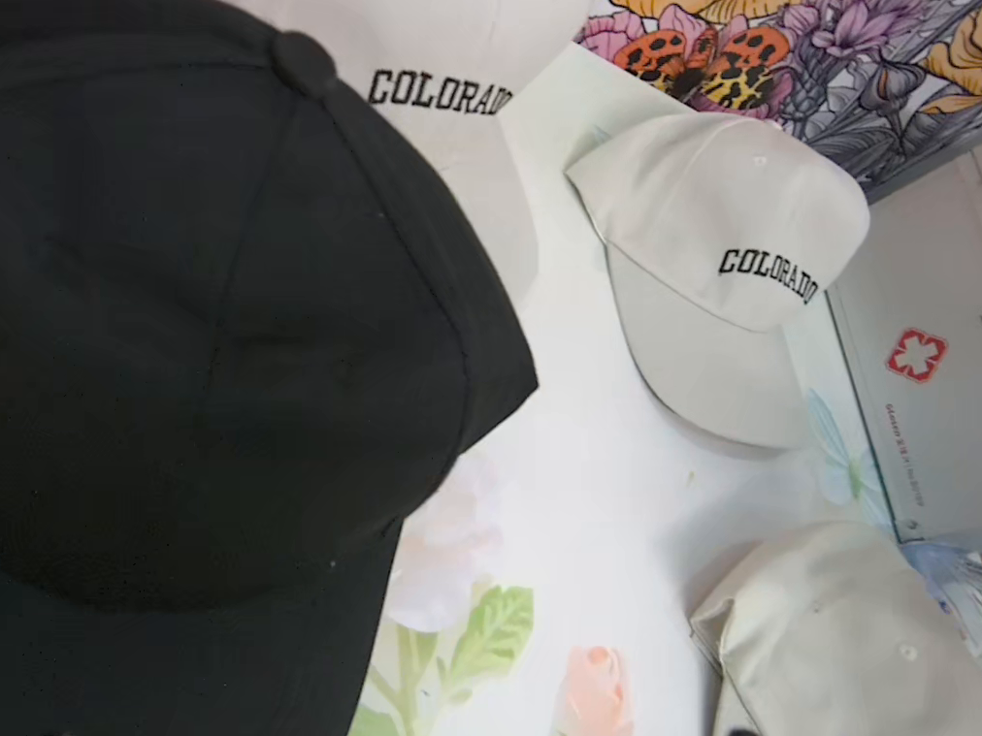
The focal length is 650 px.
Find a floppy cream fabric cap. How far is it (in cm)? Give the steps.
Location: (727, 212)
Endpoints: (659, 398), (741, 118)
Span in pixels = √((741 − 659)² + (398 − 118)²) = 292 px
Real span ≈ 18.5 cm
Depth = focal length × real span / span in pixels = 650 × 18.5 / 292 = 41.2 cm
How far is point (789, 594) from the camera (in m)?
0.332
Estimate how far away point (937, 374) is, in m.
0.481
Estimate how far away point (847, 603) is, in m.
0.343
